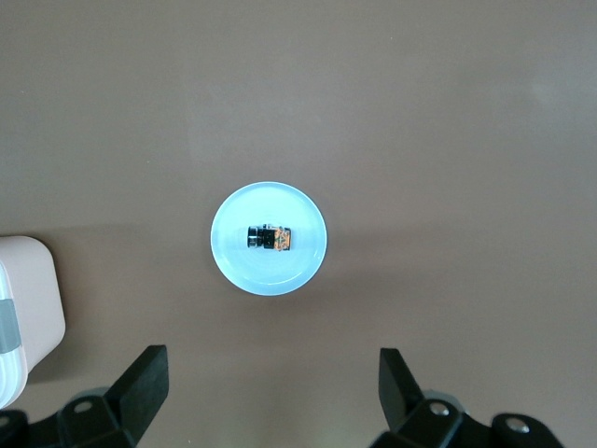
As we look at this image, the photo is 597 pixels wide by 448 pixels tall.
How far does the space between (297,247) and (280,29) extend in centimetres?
33.9

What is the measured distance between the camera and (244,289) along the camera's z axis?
1.929 ft

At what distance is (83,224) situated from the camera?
57.9 centimetres

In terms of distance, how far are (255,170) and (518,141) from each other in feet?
1.41

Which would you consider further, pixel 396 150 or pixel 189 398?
pixel 189 398

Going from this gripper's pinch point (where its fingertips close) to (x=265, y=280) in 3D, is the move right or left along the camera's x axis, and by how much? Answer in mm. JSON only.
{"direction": "left", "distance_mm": 48}

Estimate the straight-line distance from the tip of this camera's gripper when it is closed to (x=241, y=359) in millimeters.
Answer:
497

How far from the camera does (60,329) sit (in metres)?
0.57

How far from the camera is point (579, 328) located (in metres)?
0.63

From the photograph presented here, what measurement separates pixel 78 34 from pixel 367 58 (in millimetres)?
440

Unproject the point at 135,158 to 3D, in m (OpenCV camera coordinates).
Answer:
(-0.261, -0.106, 0.567)

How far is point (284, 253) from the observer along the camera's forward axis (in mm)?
592

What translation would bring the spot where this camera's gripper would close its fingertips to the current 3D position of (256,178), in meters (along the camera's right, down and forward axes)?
(-0.059, -0.134, 0.414)

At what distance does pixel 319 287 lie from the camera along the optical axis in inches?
23.89

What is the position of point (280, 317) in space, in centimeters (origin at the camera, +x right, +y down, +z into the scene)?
(-3.5, 15.6, 61.2)

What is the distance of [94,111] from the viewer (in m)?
0.56

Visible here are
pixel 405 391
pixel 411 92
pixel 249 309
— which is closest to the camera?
pixel 405 391

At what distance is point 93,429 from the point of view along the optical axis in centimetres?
9.7

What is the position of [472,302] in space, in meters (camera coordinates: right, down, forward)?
(0.296, 0.133, 0.619)

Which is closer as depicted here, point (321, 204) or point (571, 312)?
point (321, 204)

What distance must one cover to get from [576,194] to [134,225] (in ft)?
2.40

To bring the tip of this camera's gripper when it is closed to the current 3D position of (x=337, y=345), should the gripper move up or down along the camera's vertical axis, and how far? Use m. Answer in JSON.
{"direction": "down", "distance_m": 0.148}

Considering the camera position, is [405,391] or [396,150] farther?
[396,150]

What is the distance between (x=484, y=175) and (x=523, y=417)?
563 mm

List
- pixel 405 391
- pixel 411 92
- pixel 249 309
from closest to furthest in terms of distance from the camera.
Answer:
pixel 405 391
pixel 411 92
pixel 249 309

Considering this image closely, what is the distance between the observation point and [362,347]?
0.62 metres

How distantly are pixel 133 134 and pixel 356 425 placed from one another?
62.4 cm
